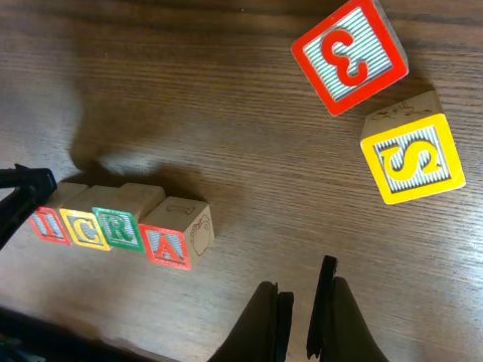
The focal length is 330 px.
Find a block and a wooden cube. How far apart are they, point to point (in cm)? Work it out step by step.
Block: pixel (408, 145), depth ≈ 11.8 cm
Wooden cube: pixel (177, 232), depth ≈ 18.1 cm
Gap across the image ≈ 11.1 cm
Depth gap = 18.1 − 11.8 = 6.3 cm
Distance = √(gap across the image² + depth gap²) = √(11.1² + 6.3²) = 12.8 cm
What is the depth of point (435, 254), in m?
0.173
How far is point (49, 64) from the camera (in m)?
0.188
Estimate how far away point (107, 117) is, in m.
0.194
